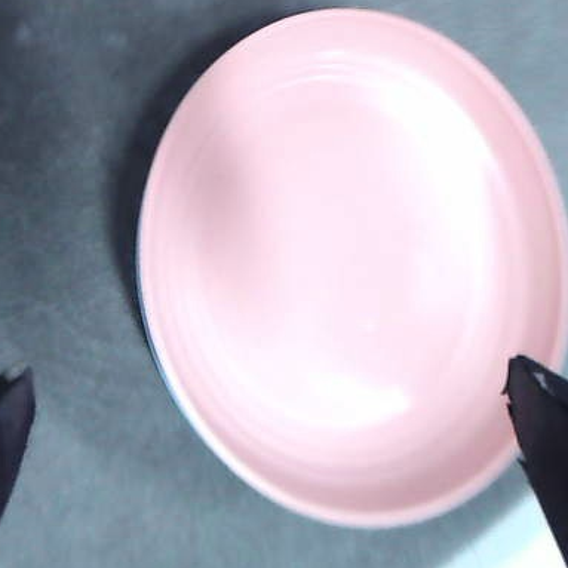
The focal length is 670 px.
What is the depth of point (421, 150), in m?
0.308
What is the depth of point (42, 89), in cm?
25.7
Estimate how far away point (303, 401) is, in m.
0.270
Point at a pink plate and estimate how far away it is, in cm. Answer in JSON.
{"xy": [356, 261], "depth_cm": 28.9}
